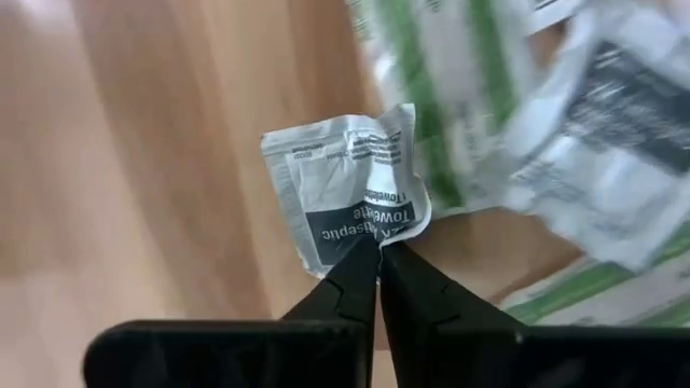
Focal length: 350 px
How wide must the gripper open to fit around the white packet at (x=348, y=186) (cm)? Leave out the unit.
4.0
